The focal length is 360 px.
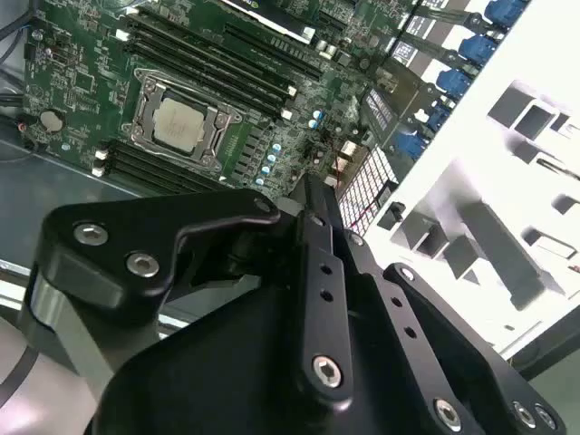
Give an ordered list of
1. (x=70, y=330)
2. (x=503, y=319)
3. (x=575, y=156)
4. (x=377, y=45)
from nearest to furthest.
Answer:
1. (x=70, y=330)
2. (x=377, y=45)
3. (x=575, y=156)
4. (x=503, y=319)

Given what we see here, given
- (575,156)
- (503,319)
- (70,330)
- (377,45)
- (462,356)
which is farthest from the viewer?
(503,319)

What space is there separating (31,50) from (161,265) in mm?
343

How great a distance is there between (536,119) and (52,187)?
18.33 inches

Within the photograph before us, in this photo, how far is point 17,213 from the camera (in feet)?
1.248

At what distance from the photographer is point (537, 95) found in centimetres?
33.0

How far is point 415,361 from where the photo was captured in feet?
0.247

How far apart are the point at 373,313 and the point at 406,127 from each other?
16.2 centimetres

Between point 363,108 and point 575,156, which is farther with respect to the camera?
point 575,156

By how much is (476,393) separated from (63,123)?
1.279 ft

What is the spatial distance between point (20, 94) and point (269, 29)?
245 millimetres

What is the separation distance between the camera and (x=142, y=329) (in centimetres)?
7.3

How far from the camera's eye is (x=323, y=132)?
341mm

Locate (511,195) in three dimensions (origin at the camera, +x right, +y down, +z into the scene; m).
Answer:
(0.239, -0.021, 0.382)

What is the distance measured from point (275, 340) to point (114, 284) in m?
0.034

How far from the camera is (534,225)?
15.75 inches

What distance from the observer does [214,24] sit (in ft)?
0.972

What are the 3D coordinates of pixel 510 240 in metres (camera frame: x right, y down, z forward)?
(0.206, 0.024, 0.331)

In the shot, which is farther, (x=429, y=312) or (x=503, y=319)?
(x=503, y=319)

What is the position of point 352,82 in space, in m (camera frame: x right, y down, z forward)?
(0.057, -0.117, 0.317)

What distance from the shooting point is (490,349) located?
0.097 metres

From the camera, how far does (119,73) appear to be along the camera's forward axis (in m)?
0.319
